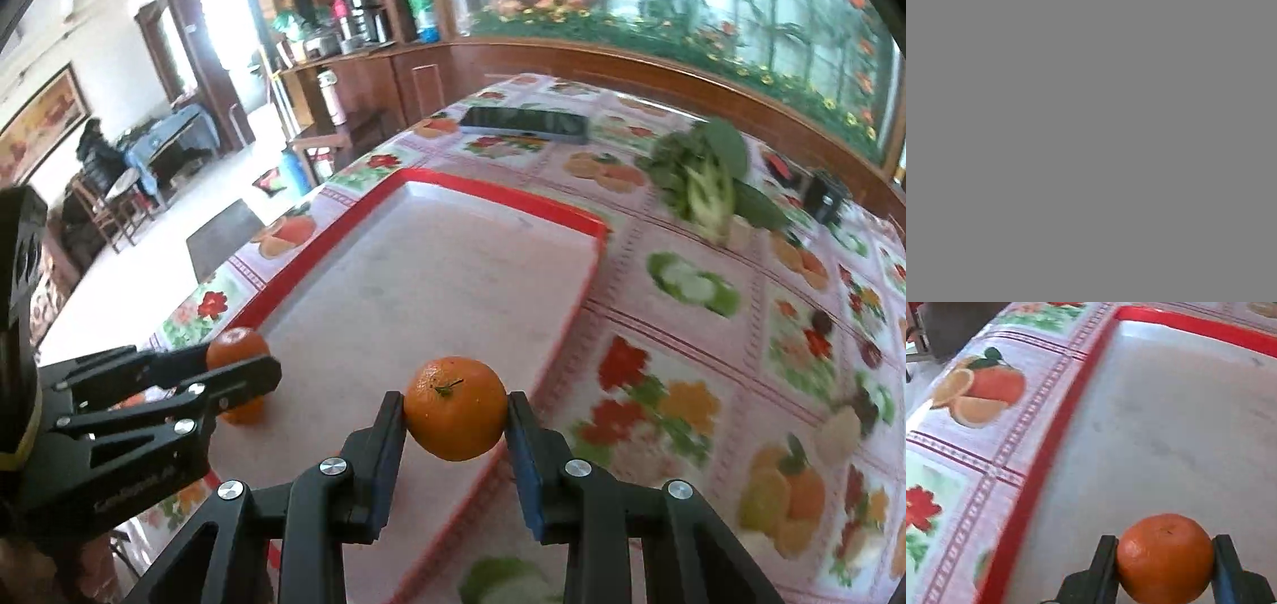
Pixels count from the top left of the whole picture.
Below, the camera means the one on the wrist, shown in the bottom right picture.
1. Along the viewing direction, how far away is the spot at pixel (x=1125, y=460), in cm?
Roughly 21.6 cm from the viewpoint.
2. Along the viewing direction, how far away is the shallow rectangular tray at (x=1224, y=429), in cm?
Roughly 22.8 cm from the viewpoint.
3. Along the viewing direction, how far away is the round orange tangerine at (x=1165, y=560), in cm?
Roughly 10.0 cm from the viewpoint.
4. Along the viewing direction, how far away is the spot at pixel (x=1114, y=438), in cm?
Roughly 22.7 cm from the viewpoint.
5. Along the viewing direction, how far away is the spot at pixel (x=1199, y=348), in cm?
Roughly 27.7 cm from the viewpoint.
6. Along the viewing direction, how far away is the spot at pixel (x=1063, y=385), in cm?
Roughly 25.8 cm from the viewpoint.
